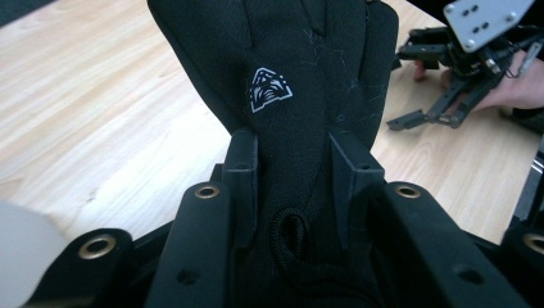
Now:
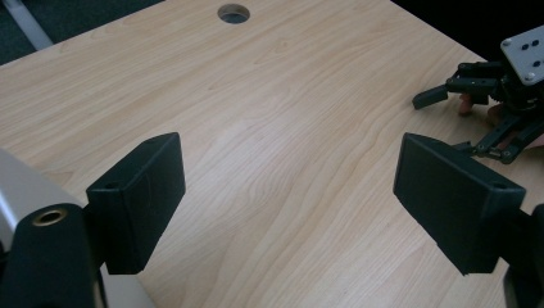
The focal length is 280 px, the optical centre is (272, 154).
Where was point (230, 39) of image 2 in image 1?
hidden
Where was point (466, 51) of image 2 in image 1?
[422, 15]
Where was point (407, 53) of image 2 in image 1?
hidden
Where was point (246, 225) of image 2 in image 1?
hidden
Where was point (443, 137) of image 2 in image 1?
[399, 106]
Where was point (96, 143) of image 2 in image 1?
[45, 145]
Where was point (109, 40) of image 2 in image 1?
[43, 29]
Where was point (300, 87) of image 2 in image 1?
hidden
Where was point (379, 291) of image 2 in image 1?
hidden
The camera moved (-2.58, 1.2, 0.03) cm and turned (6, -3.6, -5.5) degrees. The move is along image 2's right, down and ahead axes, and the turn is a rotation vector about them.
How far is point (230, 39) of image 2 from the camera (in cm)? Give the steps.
In image 1: hidden, so can't triangulate
Estimated depth ~ 39.9 cm
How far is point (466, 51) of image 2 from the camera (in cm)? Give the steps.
In image 1: (422, 15)
Lens distortion: small
Corrected for the turn = (422, 15) rotated by (-6, 3.6, 5.5) degrees = (450, 61)
Shift in x = 450 - 466 = -16 px
Pixels from centre = 450 - 272 = 178 px
Depth = (focal length * move right - pixels from centre * move ahead) / shift = (280 * (-2.58) - 178 * 0.03) / (-16) = (-722.4 - 5.34) / (-16) = -727.74 / (-16) = 45.5 cm
